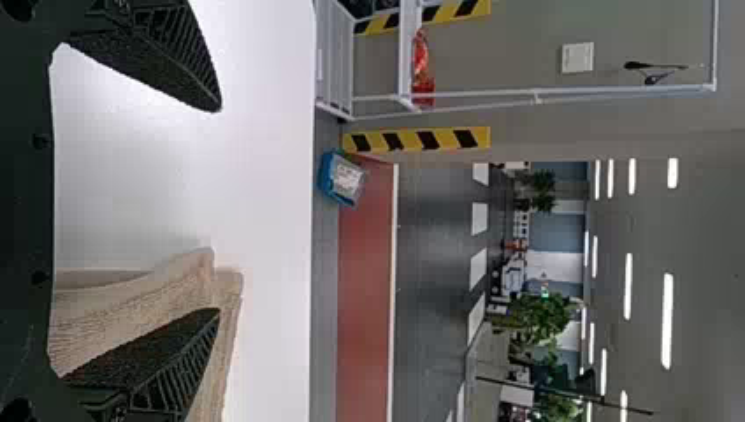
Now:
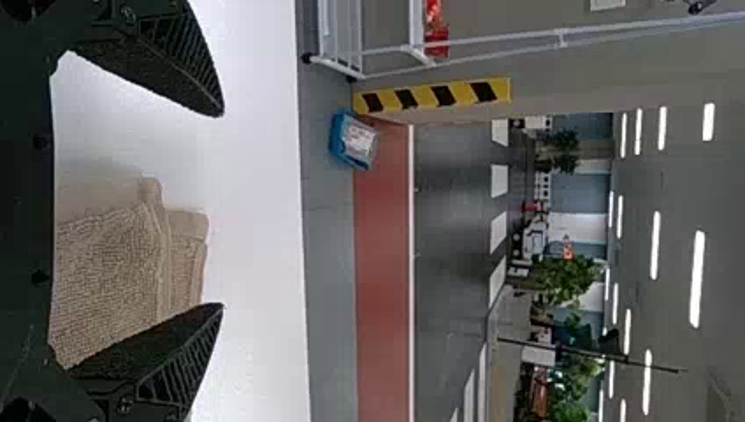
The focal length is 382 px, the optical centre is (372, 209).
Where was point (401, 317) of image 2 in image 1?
[381, 353]
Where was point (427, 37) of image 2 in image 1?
[415, 88]
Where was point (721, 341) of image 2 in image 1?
[691, 383]
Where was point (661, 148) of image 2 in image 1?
[631, 193]
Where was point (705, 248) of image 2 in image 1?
[674, 291]
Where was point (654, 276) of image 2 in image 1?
[627, 317]
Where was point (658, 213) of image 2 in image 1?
[630, 255]
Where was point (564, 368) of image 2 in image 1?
[542, 409]
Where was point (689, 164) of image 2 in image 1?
[657, 209]
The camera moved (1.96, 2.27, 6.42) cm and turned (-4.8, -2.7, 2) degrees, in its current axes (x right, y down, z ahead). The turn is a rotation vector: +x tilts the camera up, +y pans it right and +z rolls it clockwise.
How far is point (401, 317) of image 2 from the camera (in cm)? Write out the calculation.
In image 1: (381, 353)
Lens distortion: small
With the camera's turn undone = (381, 353) rotated by (4.8, 2.7, -2) degrees = (403, 317)
Shift in x = 403 - 401 = 2 px, too small to triangulate
Depth by eye ≈ 284.1 cm
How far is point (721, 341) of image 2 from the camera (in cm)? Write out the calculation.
In image 1: (691, 383)
Lens distortion: small
With the camera's turn undone = (691, 383) rotated by (4.8, 2.7, -2) degrees = (717, 341)
Shift in x = 717 - 721 = -4 px, too small to triangulate
Depth by eye ≈ 417.6 cm
